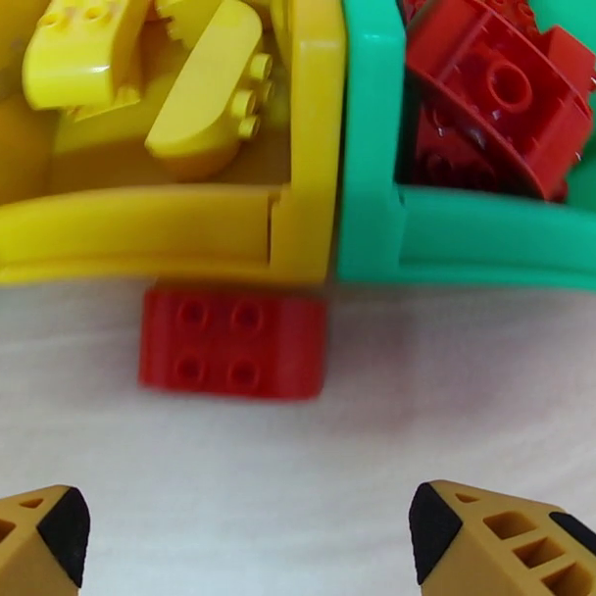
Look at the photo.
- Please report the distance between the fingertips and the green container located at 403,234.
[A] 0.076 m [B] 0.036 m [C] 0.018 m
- [A]
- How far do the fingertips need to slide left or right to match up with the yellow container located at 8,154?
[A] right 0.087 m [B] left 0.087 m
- [B]
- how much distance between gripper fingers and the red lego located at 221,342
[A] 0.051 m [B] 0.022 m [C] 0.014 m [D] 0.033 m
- [A]
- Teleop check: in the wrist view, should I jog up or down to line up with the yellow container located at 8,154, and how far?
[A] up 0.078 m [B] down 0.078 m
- [A]
